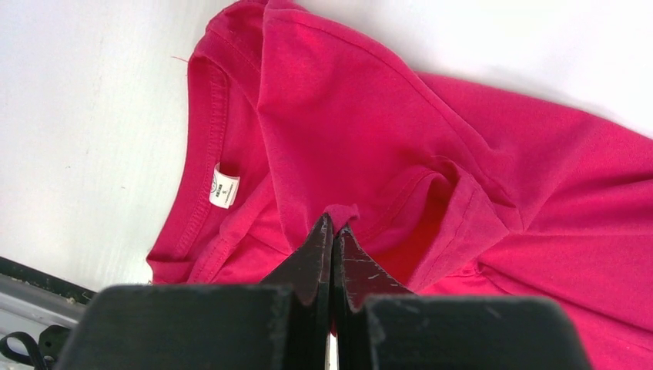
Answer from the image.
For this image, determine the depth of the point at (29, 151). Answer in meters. About 0.267 meters from the camera.
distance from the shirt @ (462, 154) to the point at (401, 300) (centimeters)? Estimated: 21.8 centimeters.
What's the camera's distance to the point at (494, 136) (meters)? That's 0.234 meters.
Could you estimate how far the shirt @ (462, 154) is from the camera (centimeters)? Estimated at 23.2 centimeters.
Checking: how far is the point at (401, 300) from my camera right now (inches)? Looks like 1.3 inches.
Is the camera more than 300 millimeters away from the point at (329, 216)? Nope.
